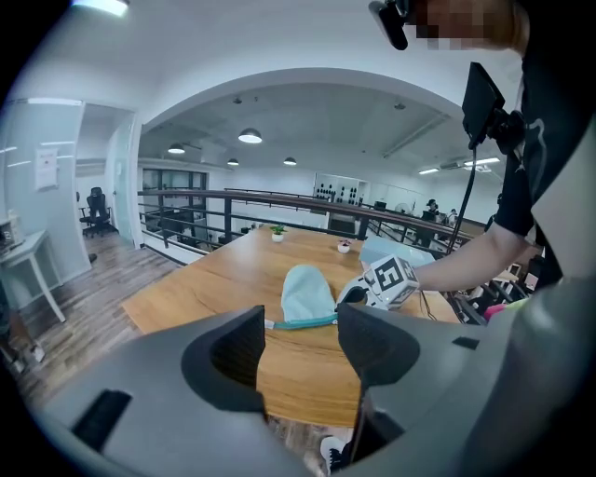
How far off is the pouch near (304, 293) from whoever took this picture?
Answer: 36.0 cm.
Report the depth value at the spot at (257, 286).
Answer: 40.0 cm.
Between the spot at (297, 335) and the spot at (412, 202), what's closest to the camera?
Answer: The spot at (297, 335).
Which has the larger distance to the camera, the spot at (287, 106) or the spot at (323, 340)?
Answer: The spot at (287, 106).
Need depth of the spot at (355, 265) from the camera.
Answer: 61.4 cm.
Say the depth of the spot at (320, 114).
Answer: 301.2 cm.
